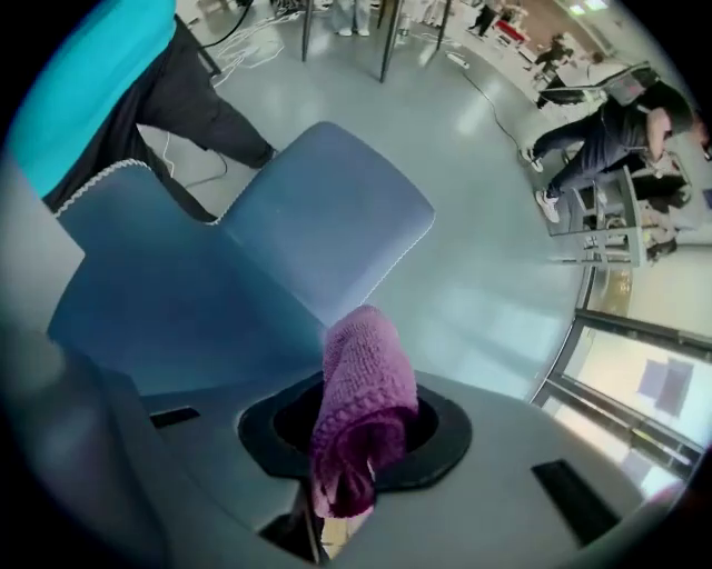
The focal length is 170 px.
### distance camera pixel (293, 287)
Measure in cm. Reply in plain English.
About 33.4 cm.

### Along the viewing direction, how far away is pixel (442, 340), in cm? Reply in plain English.
It's about 89.1 cm away.

### How distant is pixel (431, 271) from pixel (293, 188), in cm? Reply in plain English.
~74.6 cm

### Pixel (409, 280) and pixel (458, 142): distance, in cm? Reply in plain English.
Straight line: 95.2 cm.

### Compute the depth of pixel (431, 271) in camera coordinates. Measure in cm. Reply in plain English.
I'd say 83.6 cm.

### Need the closer of pixel (293, 188) and pixel (409, 280) to the camera. Reply in plain English.
Should be pixel (293, 188).

